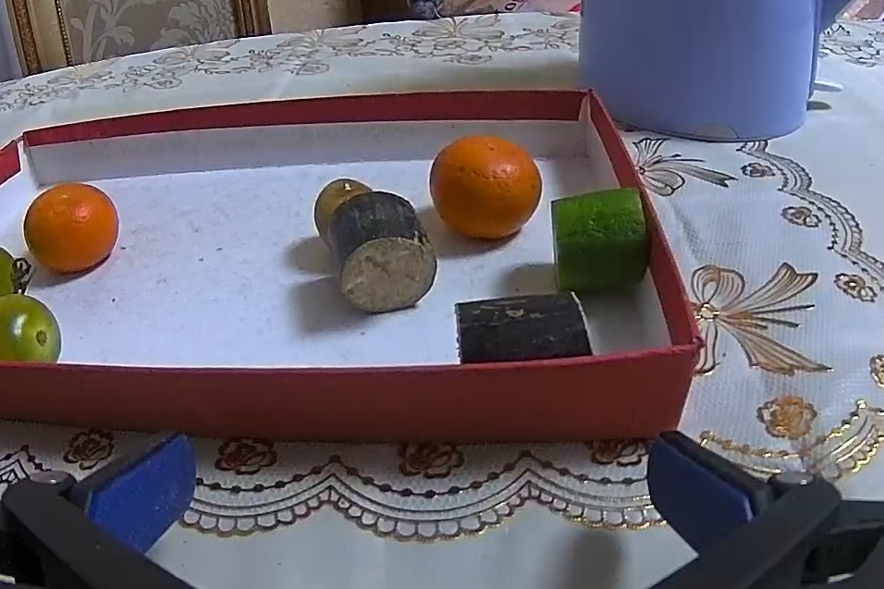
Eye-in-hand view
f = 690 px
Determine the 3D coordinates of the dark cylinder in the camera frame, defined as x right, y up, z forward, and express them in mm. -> (26, -16, 175)
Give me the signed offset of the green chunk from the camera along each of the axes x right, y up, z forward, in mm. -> (58, 9, 219)
